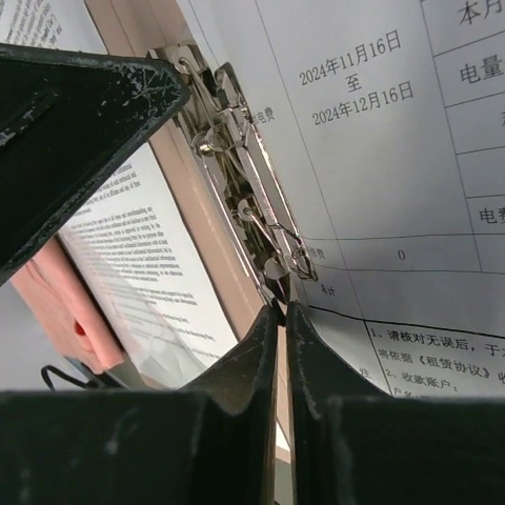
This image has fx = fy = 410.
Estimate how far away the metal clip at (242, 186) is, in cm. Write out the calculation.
Physical span: about 9.0 cm
Edge pixels: (182, 43), (290, 297)
Apparent span = sqrt((290 - 182)^2 + (297 - 43)^2) = 276 px
Depth = focal length * physical span / apparent span = 410 * 9.0 / 276 = 13.4 cm
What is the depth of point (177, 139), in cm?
15.3
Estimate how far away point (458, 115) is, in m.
0.081
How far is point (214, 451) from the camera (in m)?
0.034
